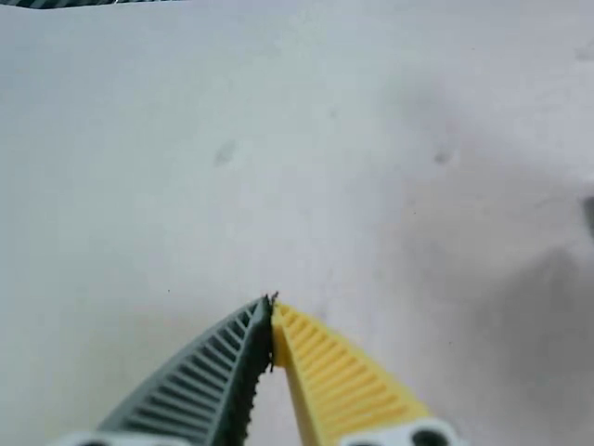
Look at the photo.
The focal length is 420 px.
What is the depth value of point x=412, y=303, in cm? 21.2 centimeters
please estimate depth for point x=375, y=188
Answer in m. 0.255 meters
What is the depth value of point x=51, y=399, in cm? 21.2 centimeters
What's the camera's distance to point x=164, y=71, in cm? 35.5 centimeters
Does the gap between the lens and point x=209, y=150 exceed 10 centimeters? Yes
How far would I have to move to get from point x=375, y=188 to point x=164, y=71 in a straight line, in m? 0.217 meters
